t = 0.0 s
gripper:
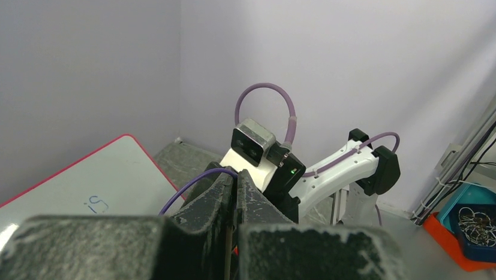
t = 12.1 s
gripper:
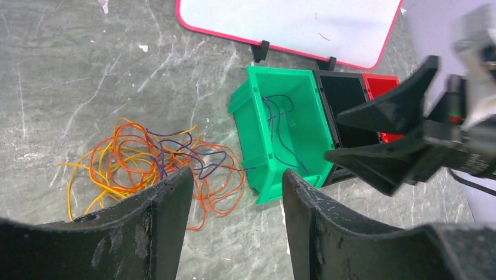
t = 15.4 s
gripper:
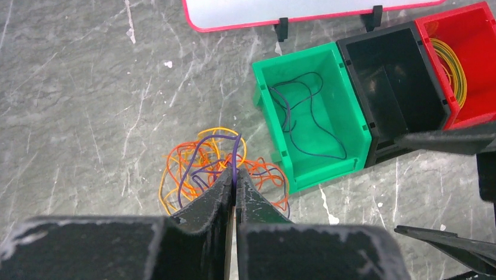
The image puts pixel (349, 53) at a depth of 36.8 cm.
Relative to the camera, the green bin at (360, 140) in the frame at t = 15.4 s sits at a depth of 34.5 cm.
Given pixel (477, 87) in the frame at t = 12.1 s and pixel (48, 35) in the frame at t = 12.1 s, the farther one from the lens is pixel (48, 35) in the frame at t = 12.1 s.
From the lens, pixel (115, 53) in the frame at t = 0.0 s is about 69.4 cm away.
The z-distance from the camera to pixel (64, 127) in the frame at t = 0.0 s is 62.2 cm.
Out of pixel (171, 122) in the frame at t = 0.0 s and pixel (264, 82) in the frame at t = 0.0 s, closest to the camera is pixel (264, 82) in the frame at t = 0.0 s.
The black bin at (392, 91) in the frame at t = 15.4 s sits 42.7 cm from the camera.
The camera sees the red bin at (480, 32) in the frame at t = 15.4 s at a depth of 38.7 cm.
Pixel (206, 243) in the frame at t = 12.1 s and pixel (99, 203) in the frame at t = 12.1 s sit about 13.6 cm from each other.
